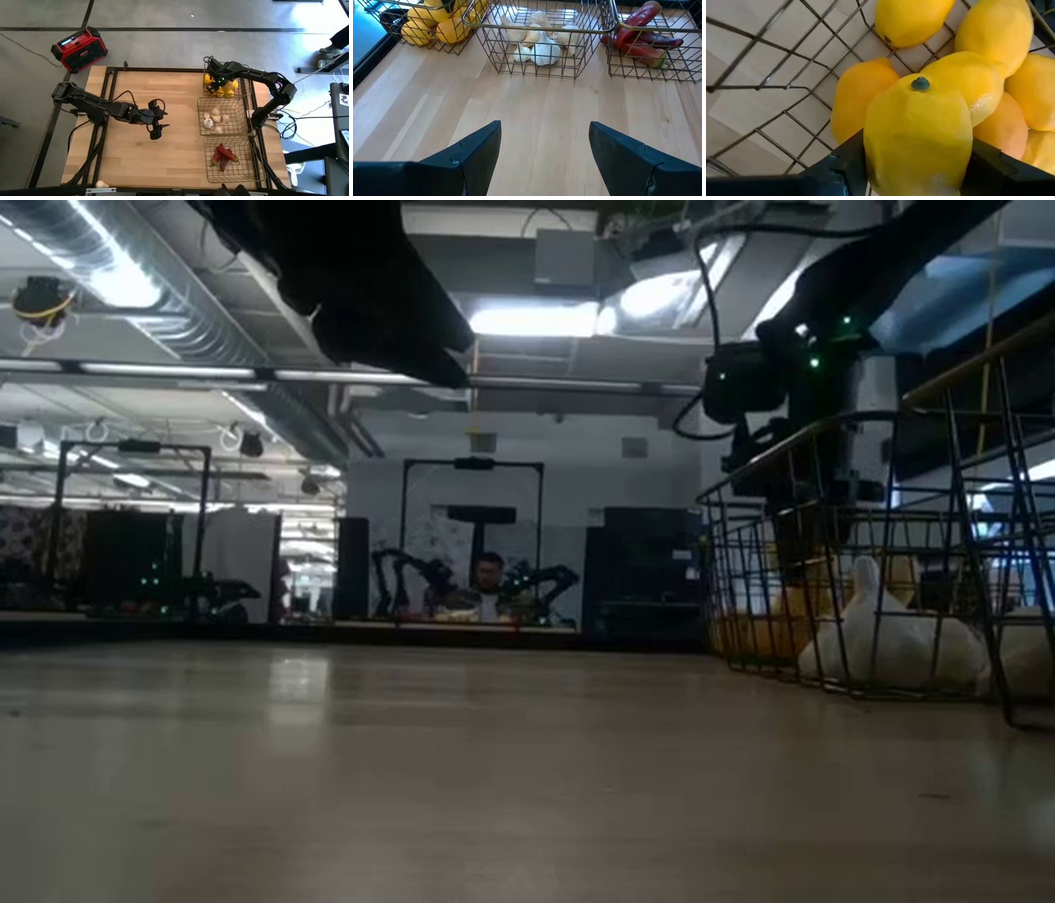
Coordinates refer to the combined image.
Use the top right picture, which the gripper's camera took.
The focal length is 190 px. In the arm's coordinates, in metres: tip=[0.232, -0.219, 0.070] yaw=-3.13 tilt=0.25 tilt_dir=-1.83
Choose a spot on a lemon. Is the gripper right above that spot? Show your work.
Lemon: at (918, 141)
Spot straight below the gripper: (908, 137)
Gap right in the picture ≈ -0.002 m
Gap up in the picture ≈ 0.009 m (as if seen from straight overhead; perspective puts the point's pixel below the landing spot)
Picture right, in the arm's axes = (cos(yaw), sin(yaw)) = (cos(-3.13), sin(-3.13)) = (-1.000, -0.012)
Picture up, in the arm's axes = (-sin(yaw), cos(yaw)) = (0.012, -1.000)
Move = gap right * picture right + gap up * picture up = -0.002 * (-1.000, -0.012) + 0.009 * (0.012, -1.000) = (0.002, -0.009) m
New position = tip + move = (0.232, -0.219) + (0.002, -0.009) = (0.234, -0.228) m
Length of the move = sqrt(0.002^2 + (-0.009)^2) = 0.009 m
Lined up (within 0.02 m)? 0.009 < 0.02, so yes
